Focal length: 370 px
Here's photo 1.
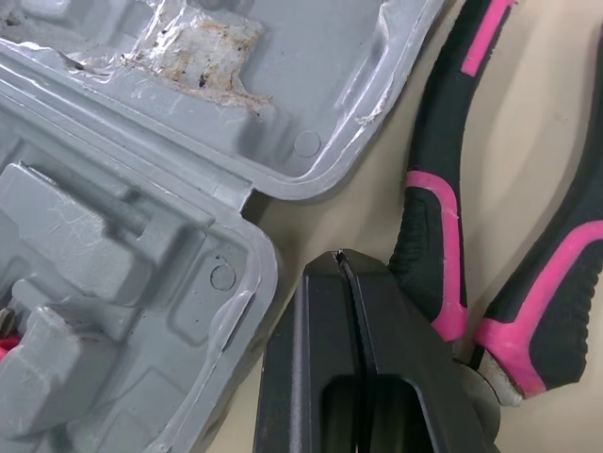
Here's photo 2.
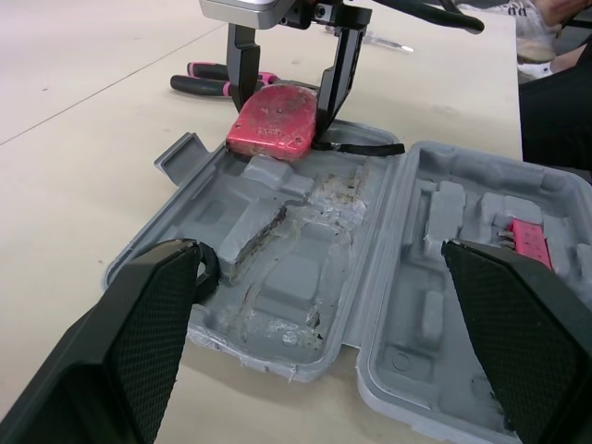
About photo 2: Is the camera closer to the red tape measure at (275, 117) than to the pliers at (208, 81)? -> yes
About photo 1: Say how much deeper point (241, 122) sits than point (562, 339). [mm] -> 23 millimeters
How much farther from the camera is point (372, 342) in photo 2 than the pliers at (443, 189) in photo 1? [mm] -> 63 millimeters
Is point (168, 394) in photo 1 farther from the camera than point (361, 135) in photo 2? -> no
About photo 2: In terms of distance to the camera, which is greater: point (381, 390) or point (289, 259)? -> point (289, 259)
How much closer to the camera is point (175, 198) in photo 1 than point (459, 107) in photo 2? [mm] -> 258 millimeters
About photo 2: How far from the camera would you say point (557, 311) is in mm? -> 62 millimeters
